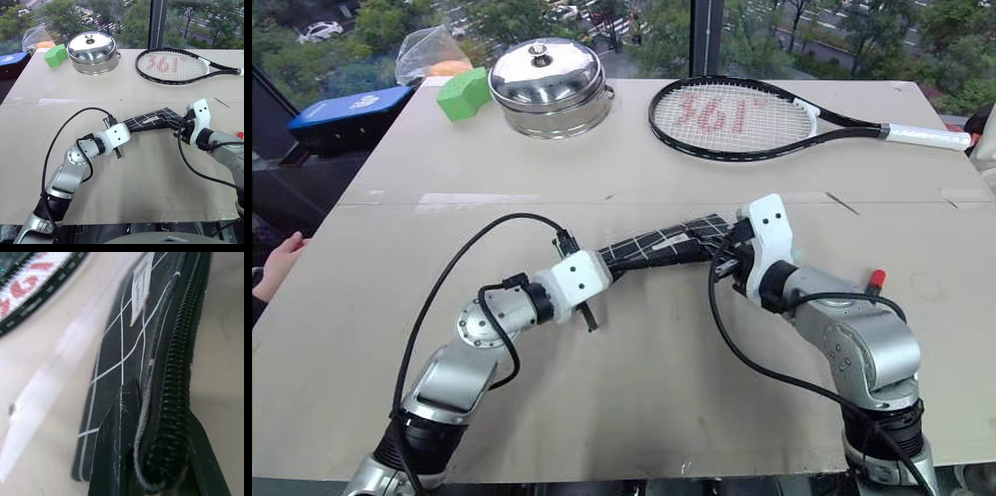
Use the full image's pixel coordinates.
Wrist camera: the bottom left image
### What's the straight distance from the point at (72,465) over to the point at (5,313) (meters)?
Best guess: 0.319 m.

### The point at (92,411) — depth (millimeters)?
Around 139 mm.

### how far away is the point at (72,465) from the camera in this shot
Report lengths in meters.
That's 0.133 m.

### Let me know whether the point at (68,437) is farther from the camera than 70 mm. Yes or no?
Yes

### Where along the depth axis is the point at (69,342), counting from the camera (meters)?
Close to 0.229 m.

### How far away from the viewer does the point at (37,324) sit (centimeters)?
Around 29.6 cm.

